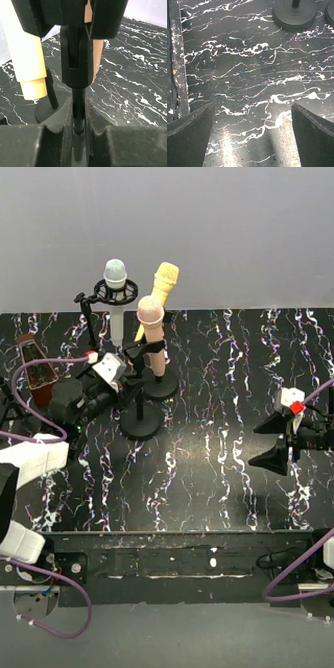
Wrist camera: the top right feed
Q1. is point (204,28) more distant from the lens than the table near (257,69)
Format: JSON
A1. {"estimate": true}

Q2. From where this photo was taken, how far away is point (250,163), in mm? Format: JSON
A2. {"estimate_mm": 270}

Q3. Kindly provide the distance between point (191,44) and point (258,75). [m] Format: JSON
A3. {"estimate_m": 0.189}

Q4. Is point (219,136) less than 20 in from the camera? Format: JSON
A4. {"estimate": true}

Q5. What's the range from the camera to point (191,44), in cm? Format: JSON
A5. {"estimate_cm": 38.3}

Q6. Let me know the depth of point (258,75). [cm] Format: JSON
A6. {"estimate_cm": 33.3}

